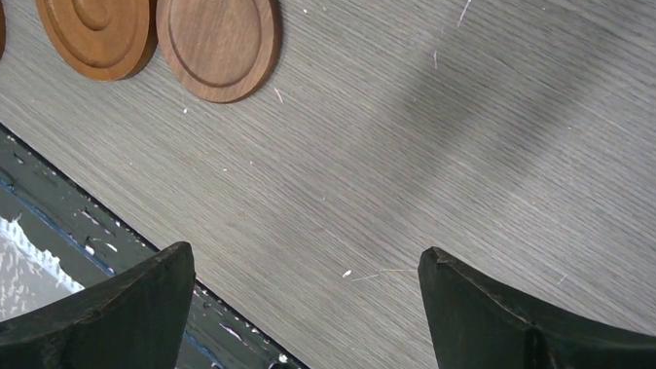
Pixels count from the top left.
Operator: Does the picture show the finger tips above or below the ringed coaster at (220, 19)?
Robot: below
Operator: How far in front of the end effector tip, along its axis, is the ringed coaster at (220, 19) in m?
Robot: about 0.165 m
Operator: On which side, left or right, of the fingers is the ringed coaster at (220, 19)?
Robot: left
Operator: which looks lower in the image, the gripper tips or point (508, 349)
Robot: point (508, 349)
